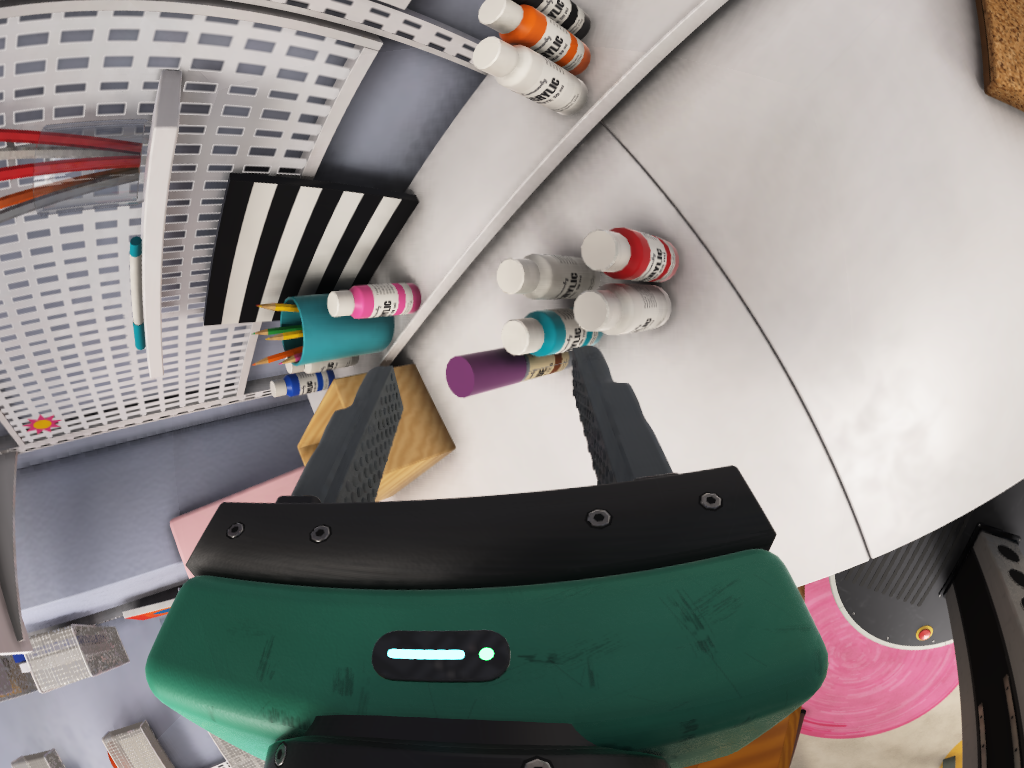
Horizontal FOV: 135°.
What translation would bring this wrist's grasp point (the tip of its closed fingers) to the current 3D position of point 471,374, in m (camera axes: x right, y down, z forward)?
(-0.016, -0.004, 0.121)

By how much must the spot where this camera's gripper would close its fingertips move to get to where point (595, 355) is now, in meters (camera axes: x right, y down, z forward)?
(0.040, -0.008, -0.015)

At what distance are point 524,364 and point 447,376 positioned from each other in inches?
2.33

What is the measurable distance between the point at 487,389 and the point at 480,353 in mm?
26

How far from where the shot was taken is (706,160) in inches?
10.54

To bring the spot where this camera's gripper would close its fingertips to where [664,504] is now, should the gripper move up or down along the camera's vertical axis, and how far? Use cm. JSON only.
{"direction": "down", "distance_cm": 2.3}

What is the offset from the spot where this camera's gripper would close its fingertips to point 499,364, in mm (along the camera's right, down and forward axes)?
(2, -12, 139)

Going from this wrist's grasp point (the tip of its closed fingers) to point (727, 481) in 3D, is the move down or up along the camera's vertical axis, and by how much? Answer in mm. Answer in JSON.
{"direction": "down", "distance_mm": 20}

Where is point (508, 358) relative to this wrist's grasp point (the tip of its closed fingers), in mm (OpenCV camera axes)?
(8, -16, 148)

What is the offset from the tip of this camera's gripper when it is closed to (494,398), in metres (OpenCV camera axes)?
(-0.008, 0.017, 0.289)

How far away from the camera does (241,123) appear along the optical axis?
0.823 ft

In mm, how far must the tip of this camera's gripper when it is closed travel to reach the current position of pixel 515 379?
157

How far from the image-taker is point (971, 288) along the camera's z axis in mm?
160

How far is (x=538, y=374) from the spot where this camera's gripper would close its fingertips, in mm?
183

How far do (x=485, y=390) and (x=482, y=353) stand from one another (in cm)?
2.6

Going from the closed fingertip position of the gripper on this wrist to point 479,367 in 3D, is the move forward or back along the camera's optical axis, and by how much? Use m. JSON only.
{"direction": "forward", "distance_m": 0.125}

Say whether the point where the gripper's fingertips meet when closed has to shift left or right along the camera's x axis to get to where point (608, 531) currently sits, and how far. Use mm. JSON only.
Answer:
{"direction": "right", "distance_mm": 27}

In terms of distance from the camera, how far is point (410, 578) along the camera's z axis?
0.206 feet

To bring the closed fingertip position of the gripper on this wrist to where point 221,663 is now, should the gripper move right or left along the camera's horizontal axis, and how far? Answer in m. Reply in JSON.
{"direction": "left", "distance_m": 0.034}

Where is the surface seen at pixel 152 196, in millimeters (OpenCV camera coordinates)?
(-222, -116, 185)
